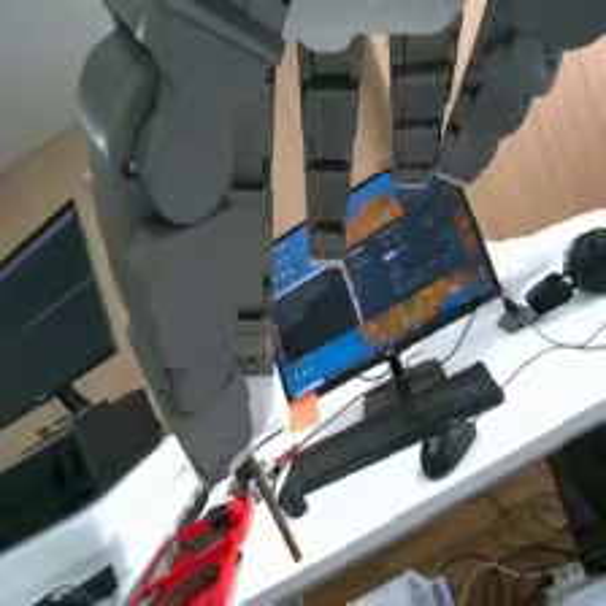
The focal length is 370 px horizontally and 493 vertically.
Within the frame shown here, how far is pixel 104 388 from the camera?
2710 millimetres

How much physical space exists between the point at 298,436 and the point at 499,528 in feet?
3.269

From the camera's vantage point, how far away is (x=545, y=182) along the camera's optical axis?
2332 mm

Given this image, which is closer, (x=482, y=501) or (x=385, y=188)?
(x=385, y=188)

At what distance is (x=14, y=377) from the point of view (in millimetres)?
986

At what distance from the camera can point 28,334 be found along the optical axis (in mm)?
976

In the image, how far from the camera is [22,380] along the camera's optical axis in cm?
98.0

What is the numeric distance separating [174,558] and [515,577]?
118.1 cm

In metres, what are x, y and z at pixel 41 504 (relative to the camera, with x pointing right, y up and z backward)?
(-0.603, -0.348, -0.836)

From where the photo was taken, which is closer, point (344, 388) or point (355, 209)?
point (355, 209)

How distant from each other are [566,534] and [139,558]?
4.593 ft

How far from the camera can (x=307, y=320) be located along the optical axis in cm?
93.1

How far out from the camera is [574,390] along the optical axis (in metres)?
0.545

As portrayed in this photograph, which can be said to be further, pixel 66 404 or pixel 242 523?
pixel 66 404

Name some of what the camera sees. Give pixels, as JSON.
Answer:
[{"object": "thin dark rod", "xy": [282, 520]}]

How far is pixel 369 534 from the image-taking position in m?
0.509

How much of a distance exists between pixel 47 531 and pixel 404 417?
0.797 meters

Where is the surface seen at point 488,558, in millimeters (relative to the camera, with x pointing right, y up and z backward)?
(684, -731, -1387)
